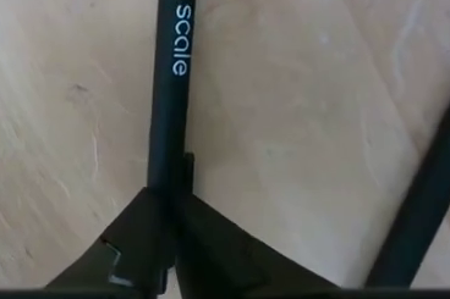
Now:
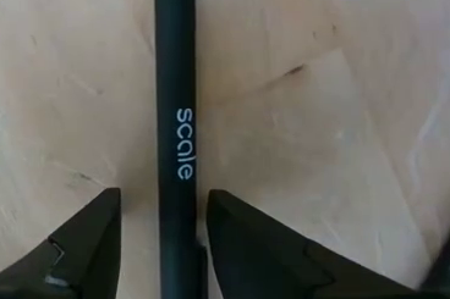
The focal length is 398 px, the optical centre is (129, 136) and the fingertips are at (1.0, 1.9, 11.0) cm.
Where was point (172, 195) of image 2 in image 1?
[165, 97]
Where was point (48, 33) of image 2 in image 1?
out of view
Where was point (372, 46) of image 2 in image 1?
out of view
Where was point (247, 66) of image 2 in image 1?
out of view
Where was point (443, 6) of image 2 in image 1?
out of view
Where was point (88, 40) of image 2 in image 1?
out of view
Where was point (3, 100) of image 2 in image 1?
[1, 17]
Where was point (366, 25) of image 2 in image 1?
out of view
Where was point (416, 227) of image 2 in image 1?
[403, 125]
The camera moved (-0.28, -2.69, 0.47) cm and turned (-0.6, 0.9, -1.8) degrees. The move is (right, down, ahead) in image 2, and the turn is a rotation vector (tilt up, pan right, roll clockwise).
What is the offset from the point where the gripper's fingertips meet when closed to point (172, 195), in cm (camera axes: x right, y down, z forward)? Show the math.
Same point in image 1: (165, 97)
Lens distortion: small
With the camera's turn undone = (165, 97) rotated by (0.6, -0.9, 1.8) degrees = (160, 94)
Parallax in y = 94 − 195 = -101 px
Pixels from centre = 94 − 136 = -42 px
Depth = (focal length × move down − pixels from centre × move ahead) / parallax = (398 × (-2.69) − (-42) × 0.47) / (-101) = (-1070.62 − (-19.74)) / (-101) = -1050.88 / (-101) = 10.4 cm
Right of the camera = (x − centre x) × depth / focal length = (172 − 129) × 10.4 / 398 = 1.1 cm
Down from the camera = (y − centre y) × depth / focal length = (195 − 136) × 10.4 / 398 = 1.5 cm
Offset = (right, down, depth) − fingertips = (1.1, 1.5, 10.4) − (1.0, 1.9, 11.0) = (0.1, -0.4, -0.6) cm
Would closing now pinch that exact spot? yes
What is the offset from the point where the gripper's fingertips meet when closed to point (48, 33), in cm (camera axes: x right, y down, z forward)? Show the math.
Same point in image 1: out of view, so can't triangulate
Depth ≈ 10.4 cm
Right of the camera = (x − centre x) × depth / focal length = (48 − 129) × 10.4 / 398 = -2.1 cm
Down from the camera = (y − centre y) × depth / focal length = (33 − 136) × 10.4 / 398 = -2.7 cm
Offset = (right, down, depth) − fingertips = (-2.1, -2.7, 10.4) − (1.0, 1.9, 11.0) = (-3.1, -4.6, -0.6) cm
Would closing now pinch that exact spot? no
